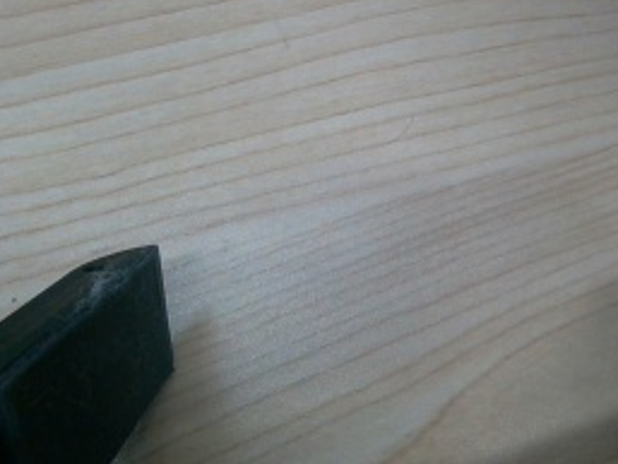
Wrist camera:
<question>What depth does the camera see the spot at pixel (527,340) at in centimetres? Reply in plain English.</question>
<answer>That's 9.4 cm.</answer>
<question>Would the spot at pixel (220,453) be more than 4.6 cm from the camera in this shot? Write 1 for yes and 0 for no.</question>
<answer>1</answer>
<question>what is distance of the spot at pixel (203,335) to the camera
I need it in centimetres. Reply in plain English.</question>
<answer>Around 10.2 cm.</answer>
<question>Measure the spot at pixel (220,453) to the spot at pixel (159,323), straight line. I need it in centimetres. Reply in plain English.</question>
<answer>About 2.6 cm, straight-line.</answer>
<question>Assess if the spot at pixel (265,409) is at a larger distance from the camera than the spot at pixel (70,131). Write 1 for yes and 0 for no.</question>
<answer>0</answer>
